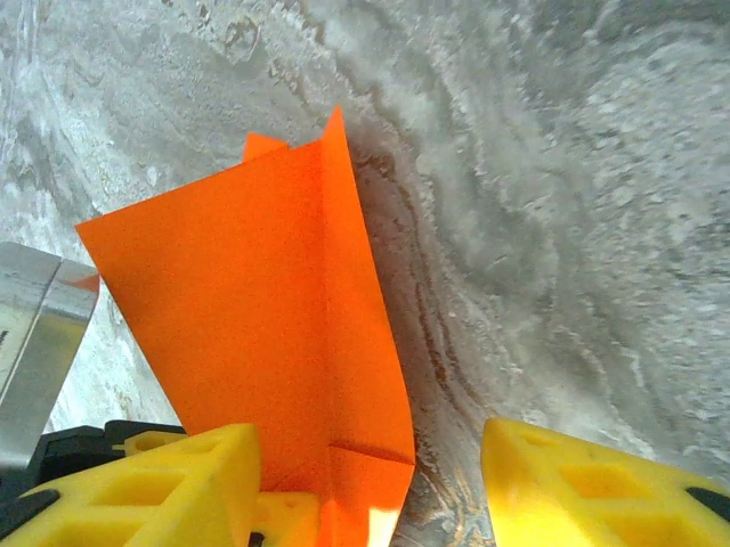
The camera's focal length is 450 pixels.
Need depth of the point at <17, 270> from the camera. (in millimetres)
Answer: 98
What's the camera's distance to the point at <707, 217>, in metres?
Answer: 0.086
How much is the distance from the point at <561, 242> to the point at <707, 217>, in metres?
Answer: 0.028
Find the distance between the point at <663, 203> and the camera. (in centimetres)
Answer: 9.0
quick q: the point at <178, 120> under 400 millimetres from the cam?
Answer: Yep.
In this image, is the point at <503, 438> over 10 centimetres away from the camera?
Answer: Nope.
